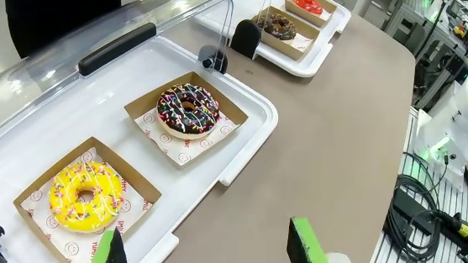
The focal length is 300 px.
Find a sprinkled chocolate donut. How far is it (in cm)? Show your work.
Location: (188, 111)
Edge pixels: (169, 88), (206, 134)
Size in the image = √((206 - 169)² + (134 - 88)²) = 59 px
Real size ≈ 9.0 cm
Distance from the camera = focal length × real size / size in the image = 300 × 9.0 / 59 = 45.8 cm
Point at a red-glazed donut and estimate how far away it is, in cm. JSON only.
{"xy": [304, 2], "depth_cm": 74.4}
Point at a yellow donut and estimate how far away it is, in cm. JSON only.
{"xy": [75, 214], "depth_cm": 33.1}
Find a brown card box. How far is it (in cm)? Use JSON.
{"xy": [130, 175], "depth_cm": 38.6}
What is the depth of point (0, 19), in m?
2.002
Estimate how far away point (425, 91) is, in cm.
193.0
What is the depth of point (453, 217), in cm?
58.3
